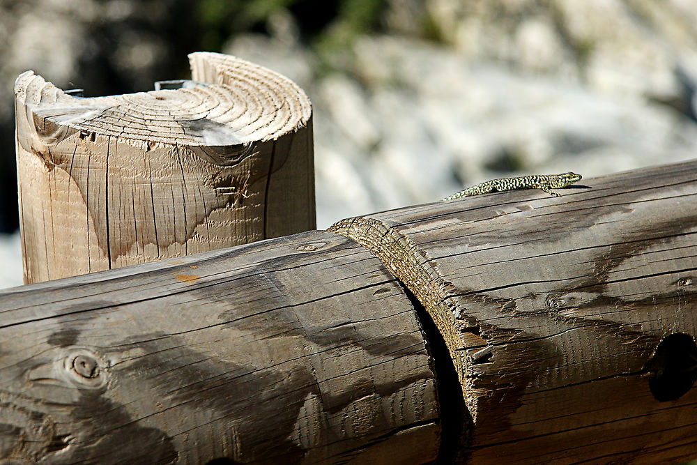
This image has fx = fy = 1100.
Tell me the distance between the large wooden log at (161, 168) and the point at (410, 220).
11.3 cm.

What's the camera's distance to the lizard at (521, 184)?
58.4 cm.

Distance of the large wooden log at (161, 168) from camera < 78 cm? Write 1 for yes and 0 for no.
1

